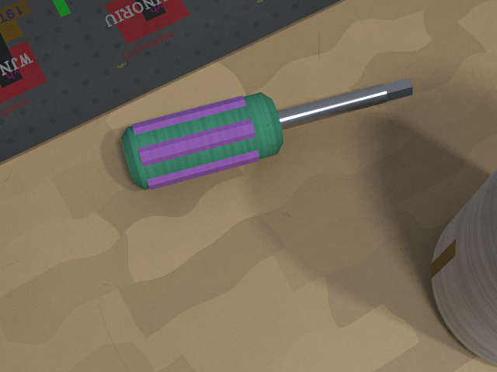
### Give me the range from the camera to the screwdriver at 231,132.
about 0.267 metres

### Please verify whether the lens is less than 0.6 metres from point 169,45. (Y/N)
N

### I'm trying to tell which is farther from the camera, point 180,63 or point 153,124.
point 180,63

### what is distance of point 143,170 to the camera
about 0.266 metres

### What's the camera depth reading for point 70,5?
about 1.299 metres

